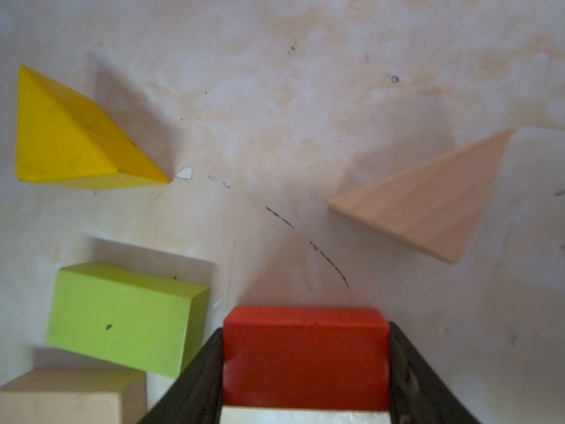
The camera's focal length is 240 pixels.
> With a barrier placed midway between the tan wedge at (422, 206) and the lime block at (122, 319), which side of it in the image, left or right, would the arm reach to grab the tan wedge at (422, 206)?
right
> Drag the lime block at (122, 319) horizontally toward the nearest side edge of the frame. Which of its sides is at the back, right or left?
right
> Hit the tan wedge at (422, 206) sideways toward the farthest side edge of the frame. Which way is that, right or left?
left
